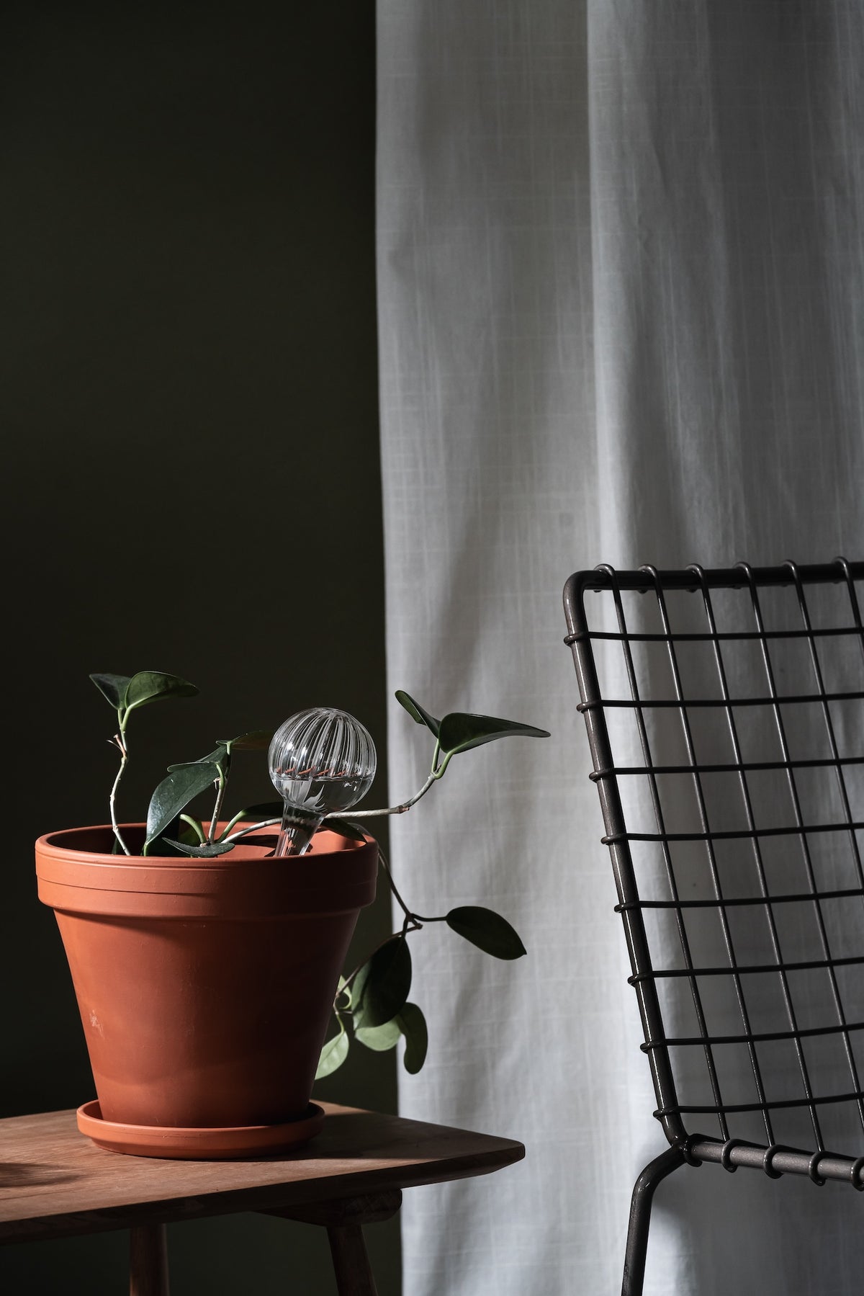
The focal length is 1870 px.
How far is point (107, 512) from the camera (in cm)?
148.6
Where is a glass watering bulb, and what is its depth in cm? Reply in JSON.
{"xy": [317, 770], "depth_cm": 114.7}
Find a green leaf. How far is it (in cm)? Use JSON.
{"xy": [479, 731], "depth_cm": 119.7}
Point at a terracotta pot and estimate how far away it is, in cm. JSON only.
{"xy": [205, 970], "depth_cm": 110.6}
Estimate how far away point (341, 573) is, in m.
1.56
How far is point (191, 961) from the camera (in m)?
1.10
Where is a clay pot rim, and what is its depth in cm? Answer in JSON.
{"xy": [204, 879], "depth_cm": 109.5}
